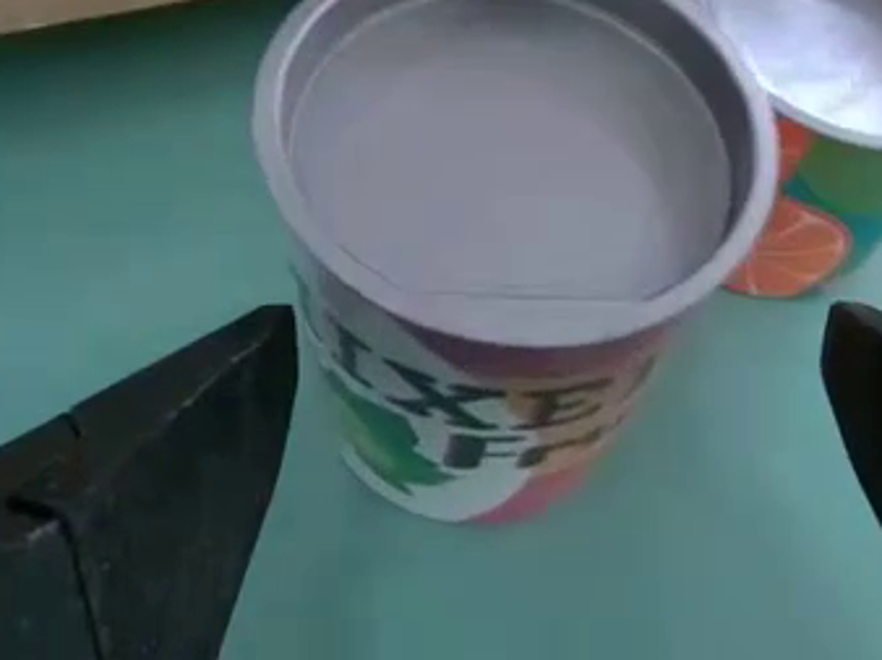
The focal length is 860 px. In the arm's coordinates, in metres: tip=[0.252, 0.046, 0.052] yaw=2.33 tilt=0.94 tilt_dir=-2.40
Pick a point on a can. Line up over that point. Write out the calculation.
Can: pixel (515, 118)
Where the gripper would land: (587, 356)
Error right in the image ≈ -0.009 m
Error up in the image ≈ 0.032 m
Image right, in the arm's axes = (cos(yaw), sin(yaw)) = (cos(2.33), sin(2.33)) = (-0.688, 0.725)
Image up, in the arm's axes = (-sin(yaw), cos(yaw)) = (-0.725, -0.688)
Move = error right × image right + error up × image up = -0.009 × (-0.688, 0.725) + 0.032 × (-0.725, -0.688) = (-0.017, -0.029) m
Goal = tip + move = (0.252, 0.046) + (-0.017, -0.029) = (0.235, 0.017) m
Distance to move = √((-0.017)² + (-0.029)²) = 0.034 m
Lined up before the move (within 0.02 m)? 0.034 ≥ 0.02, so no
